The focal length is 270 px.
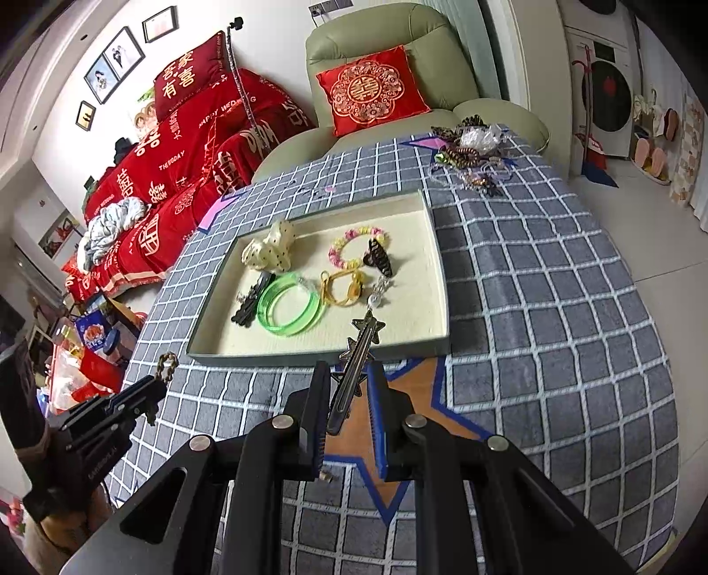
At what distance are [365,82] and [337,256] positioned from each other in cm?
97.1

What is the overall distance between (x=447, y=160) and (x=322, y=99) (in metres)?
1.023

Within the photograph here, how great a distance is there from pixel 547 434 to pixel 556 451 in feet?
0.059

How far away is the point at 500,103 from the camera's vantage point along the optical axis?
606 mm

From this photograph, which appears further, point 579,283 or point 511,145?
point 511,145

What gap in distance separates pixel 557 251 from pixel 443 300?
0.162m

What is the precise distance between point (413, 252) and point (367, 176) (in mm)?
221

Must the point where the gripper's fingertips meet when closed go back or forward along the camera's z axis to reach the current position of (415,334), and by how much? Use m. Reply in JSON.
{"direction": "forward", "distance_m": 0.110}

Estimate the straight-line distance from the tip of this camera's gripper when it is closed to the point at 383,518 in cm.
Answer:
13.1

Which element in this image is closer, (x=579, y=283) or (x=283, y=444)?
(x=283, y=444)

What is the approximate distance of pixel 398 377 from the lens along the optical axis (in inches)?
8.74

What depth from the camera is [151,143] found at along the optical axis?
1361mm

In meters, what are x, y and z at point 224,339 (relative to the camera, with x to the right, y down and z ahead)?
(-0.156, 0.047, 0.321)

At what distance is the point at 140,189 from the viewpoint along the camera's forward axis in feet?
5.131

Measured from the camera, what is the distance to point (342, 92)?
2.878 ft

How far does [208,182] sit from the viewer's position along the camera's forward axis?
1.121 meters

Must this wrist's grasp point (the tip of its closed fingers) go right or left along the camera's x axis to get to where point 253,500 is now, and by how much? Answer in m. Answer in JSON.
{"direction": "left", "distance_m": 0.022}

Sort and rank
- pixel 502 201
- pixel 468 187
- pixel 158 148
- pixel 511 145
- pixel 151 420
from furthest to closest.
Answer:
pixel 158 148 > pixel 511 145 > pixel 468 187 > pixel 502 201 > pixel 151 420

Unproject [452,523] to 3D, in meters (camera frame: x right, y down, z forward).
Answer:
(0.022, 0.046, 0.039)

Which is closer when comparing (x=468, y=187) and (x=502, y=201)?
(x=502, y=201)

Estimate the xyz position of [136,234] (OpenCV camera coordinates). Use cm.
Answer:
(-135.8, -43.8, 133.2)

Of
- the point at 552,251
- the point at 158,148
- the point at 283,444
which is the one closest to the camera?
the point at 283,444

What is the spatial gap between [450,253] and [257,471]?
10.98 inches

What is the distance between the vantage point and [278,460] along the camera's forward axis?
0.210 feet

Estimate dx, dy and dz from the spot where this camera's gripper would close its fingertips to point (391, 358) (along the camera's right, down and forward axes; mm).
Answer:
(37, 12, 96)

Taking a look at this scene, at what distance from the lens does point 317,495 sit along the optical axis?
0.182m

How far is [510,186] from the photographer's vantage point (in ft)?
1.034
